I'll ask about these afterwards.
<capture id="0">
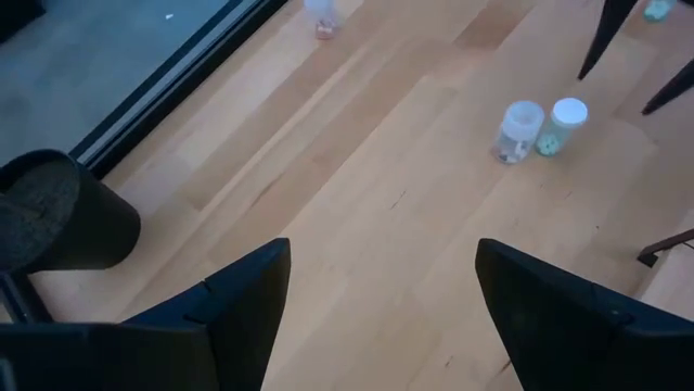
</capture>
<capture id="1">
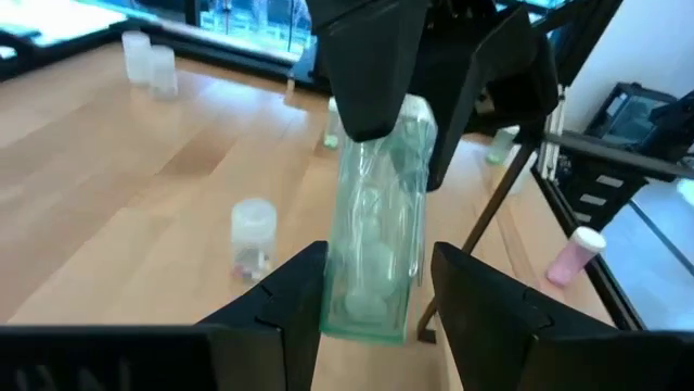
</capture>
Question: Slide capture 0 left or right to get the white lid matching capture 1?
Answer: left

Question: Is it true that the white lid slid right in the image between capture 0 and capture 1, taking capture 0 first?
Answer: no

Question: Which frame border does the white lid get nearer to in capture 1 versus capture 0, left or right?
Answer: left

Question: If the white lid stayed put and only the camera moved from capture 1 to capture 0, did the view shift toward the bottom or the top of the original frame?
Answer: the bottom

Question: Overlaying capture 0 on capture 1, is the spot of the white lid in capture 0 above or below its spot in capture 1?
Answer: above

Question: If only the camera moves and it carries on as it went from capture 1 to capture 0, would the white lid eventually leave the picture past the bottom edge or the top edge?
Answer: the top edge

